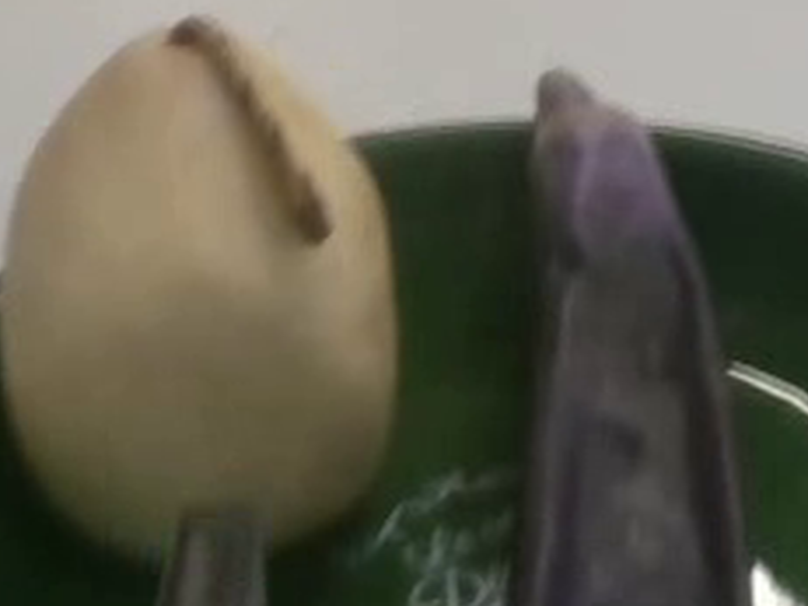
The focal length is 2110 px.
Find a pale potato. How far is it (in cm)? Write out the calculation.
Pixel: (197, 299)
Edge pixels: (1, 288), (393, 288)
Apparent span = 393 - 1 = 392 px
True span ≈ 6.4 cm
Depth = focal length · true span / apparent span = 2110 · 6.4 / 392 = 34.4 cm
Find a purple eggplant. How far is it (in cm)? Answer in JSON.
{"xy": [627, 464], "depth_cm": 32.4}
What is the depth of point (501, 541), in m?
0.37
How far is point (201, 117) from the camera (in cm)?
33.5
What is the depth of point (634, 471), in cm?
32.3
